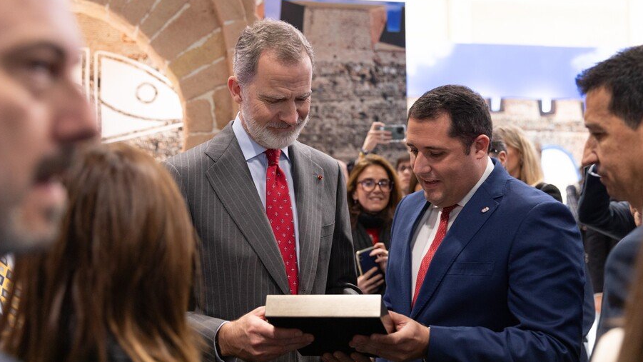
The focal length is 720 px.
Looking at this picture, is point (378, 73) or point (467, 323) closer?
point (467, 323)

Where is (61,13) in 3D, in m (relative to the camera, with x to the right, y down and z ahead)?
(-0.27, -0.17, 0.75)

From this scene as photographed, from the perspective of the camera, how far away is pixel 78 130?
735mm

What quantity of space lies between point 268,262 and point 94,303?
134 centimetres

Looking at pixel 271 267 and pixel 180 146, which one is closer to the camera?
pixel 271 267

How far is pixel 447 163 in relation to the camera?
2.78 m

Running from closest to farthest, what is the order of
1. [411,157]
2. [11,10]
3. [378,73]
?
[11,10] < [411,157] < [378,73]

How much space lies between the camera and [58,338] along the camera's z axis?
1182mm

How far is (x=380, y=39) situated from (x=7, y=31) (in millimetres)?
6253

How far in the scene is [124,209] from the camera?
1233 mm

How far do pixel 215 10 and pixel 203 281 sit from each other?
318cm

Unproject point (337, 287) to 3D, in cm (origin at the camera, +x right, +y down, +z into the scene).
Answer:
(6, 41, 281)

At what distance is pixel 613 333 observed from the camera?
1.13 m

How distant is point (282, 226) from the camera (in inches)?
104

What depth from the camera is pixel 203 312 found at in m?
2.51

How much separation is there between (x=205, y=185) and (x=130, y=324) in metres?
1.43

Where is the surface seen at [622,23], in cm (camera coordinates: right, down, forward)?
(433, -227, 1038)

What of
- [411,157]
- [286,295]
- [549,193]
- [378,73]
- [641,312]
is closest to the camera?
[641,312]

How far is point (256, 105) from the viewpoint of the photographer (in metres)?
2.65

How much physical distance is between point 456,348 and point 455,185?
66 centimetres

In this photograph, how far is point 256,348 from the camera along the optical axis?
2225 millimetres

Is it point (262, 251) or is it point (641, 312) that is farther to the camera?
point (262, 251)

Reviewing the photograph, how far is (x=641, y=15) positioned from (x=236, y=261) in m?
9.75
